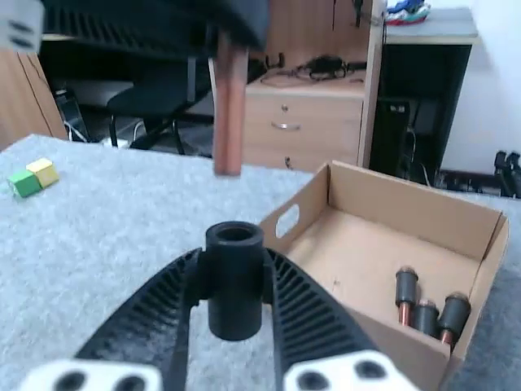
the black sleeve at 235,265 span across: 2.2 cm
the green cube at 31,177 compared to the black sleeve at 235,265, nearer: the black sleeve
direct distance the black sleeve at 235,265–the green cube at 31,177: 56.6 cm
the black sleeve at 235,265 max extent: 4.1 cm
